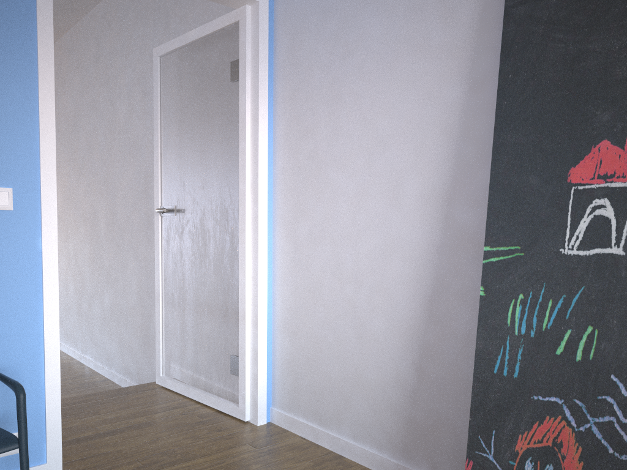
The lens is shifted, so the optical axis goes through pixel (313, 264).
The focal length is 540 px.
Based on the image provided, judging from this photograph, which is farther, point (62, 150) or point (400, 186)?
point (62, 150)

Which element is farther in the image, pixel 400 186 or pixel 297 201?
pixel 297 201

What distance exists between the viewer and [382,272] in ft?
7.11

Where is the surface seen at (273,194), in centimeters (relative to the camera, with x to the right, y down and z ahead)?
(-20, -35, 271)

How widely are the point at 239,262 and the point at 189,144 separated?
0.80 m

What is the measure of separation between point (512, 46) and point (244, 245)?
154cm

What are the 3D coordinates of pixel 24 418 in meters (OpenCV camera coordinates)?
(-0.88, 0.47, 1.65)

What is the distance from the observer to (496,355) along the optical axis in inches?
63.2

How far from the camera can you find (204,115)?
2.94m

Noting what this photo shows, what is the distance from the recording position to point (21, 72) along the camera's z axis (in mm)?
1963

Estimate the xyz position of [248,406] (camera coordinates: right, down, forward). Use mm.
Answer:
(-333, 721, 2765)

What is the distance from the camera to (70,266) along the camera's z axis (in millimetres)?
5280

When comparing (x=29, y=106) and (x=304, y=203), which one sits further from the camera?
(x=304, y=203)

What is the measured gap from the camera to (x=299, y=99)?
253 cm

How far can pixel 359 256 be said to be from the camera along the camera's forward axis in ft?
7.43

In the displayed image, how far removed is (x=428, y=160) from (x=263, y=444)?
1460mm

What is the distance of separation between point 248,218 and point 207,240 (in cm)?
37

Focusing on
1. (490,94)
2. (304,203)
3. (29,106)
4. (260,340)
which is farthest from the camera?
(260,340)

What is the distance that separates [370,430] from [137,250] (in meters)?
2.49

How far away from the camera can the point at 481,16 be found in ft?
5.89

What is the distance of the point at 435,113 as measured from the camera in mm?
1949

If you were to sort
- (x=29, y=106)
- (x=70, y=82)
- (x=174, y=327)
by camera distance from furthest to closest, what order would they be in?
1. (x=70, y=82)
2. (x=174, y=327)
3. (x=29, y=106)

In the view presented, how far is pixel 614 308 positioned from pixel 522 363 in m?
0.30
